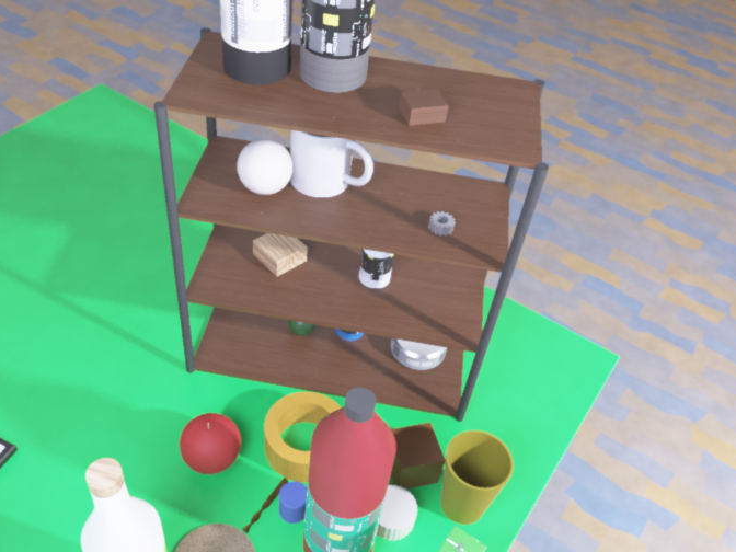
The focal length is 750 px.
Depth reading at the block at 279,252? (Unit: centimetres)
103.0

Depth reading at the cylinder at 292,502? (Unit: centimetres)
92.8

Depth reading at the surface at 328,412? (Unit: centimetres)
102.2

Depth reading at the ball at 264,167? (Unit: centimetres)
87.7

Depth reading at the surface at 237,241? (Unit: centimetres)
107.8

Depth reading at the surface at 236,203? (Unit: centimetres)
90.9

Determine the distance from the block at 279,252 to the cylinder at 292,502. (Unit: centimetres)
32.9

